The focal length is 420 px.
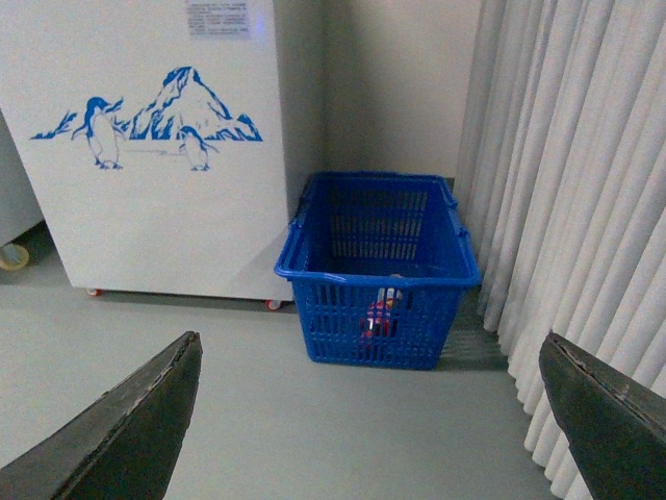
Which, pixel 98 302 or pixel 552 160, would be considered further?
pixel 98 302

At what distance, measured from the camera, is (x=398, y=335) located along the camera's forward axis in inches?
30.83

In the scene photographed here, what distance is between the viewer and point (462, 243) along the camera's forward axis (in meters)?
0.751

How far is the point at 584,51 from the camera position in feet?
1.659

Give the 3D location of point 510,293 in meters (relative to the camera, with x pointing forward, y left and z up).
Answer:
(0.789, -0.338, -0.073)

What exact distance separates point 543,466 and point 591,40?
60.9cm

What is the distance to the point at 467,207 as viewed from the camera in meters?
1.009

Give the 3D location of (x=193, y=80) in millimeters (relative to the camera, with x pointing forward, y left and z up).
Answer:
(677, 231, 287)

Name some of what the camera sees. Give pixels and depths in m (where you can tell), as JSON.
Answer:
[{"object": "drink", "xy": [384, 314], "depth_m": 0.756}, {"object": "blue basket", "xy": [343, 277]}]

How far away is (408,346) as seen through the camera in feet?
2.614

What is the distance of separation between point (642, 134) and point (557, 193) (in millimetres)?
189

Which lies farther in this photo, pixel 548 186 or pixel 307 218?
pixel 307 218

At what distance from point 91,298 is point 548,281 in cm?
99.2

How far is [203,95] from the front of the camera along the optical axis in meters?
0.690

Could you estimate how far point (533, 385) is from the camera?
0.706 meters

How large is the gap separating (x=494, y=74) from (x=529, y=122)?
0.211 m

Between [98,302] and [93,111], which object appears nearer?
[93,111]

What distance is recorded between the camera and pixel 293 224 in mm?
806
